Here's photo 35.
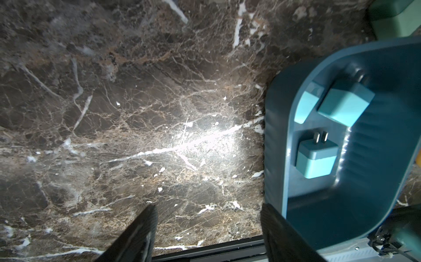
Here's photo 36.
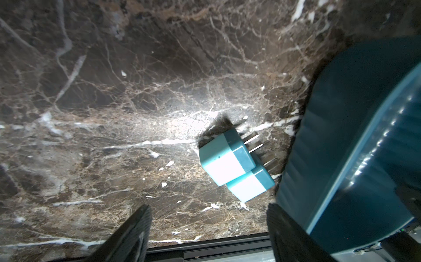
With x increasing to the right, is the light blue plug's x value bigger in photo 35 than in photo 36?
yes

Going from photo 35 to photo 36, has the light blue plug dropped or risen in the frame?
dropped

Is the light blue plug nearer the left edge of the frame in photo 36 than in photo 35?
yes

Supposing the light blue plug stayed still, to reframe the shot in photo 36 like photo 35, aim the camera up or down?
down

